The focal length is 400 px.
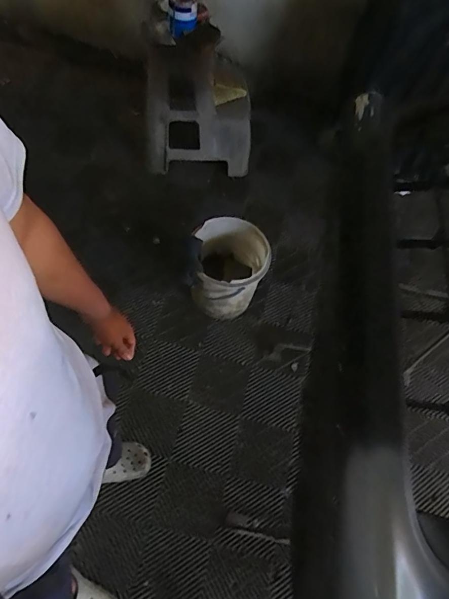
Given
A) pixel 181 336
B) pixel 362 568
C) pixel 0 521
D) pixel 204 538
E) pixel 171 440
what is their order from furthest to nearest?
pixel 181 336 → pixel 171 440 → pixel 204 538 → pixel 362 568 → pixel 0 521

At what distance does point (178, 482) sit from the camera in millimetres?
1317

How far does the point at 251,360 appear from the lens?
1.518 meters

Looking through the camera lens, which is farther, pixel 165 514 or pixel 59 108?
pixel 59 108

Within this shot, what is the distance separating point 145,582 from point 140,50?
87.02 inches

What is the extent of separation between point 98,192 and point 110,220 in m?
0.177

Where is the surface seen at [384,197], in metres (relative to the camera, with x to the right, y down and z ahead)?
(0.265, -0.169, 0.667)

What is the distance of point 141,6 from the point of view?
191.0 centimetres

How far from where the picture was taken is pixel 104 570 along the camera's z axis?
119.7 centimetres

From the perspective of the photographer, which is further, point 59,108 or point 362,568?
point 59,108

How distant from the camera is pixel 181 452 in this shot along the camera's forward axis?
1367 mm

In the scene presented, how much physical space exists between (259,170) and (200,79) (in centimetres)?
56.0

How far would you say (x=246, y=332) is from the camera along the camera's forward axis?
1535 mm

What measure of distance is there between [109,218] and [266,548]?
4.684 ft

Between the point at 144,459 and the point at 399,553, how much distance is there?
104.1 cm

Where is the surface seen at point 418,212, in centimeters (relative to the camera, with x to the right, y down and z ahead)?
(30.5, -13.7, 63.1)

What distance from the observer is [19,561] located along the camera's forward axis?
1.213 ft

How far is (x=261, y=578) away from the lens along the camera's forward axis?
1.149 m

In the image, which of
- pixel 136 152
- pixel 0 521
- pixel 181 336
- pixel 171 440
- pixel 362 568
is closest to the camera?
pixel 0 521

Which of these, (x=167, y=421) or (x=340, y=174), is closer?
(x=340, y=174)

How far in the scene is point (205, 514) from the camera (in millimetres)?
1264

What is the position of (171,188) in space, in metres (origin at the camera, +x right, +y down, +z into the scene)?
(-0.246, -0.509, 1.849)

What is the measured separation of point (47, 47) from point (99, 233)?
1097mm
